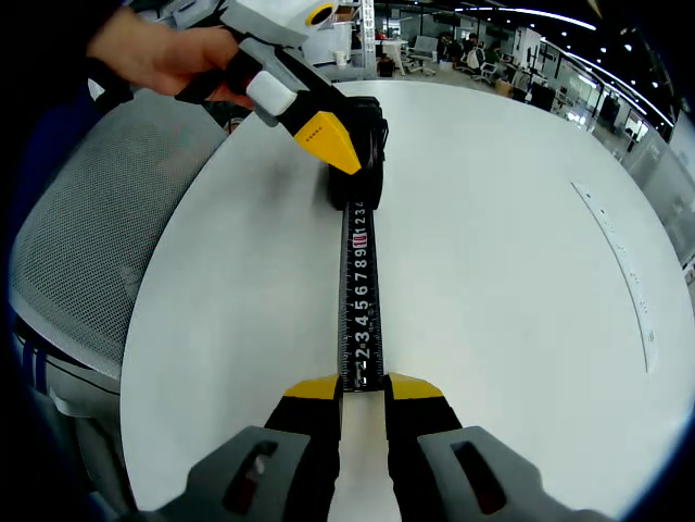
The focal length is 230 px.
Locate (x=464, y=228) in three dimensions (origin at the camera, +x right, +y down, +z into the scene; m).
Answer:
(0.092, -0.032, 0.178)

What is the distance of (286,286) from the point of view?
0.16m

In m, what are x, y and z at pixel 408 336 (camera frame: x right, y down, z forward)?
(0.033, 0.044, 0.137)

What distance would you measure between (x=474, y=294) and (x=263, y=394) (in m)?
0.16

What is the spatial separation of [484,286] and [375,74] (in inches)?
41.49

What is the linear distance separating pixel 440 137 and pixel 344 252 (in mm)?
234

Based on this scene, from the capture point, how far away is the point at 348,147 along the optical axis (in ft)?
0.46

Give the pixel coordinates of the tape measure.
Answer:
(358, 153)

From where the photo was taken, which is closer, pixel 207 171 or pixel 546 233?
pixel 546 233

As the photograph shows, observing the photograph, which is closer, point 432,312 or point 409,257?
point 432,312

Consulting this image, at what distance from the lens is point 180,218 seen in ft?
0.73

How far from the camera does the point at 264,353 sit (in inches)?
5.38

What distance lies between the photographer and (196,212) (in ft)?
0.73

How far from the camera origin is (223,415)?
113mm

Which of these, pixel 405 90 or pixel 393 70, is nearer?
pixel 405 90

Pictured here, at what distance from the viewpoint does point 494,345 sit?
12.7 centimetres

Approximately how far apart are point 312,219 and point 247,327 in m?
0.10

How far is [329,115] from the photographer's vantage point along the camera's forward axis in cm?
13.1
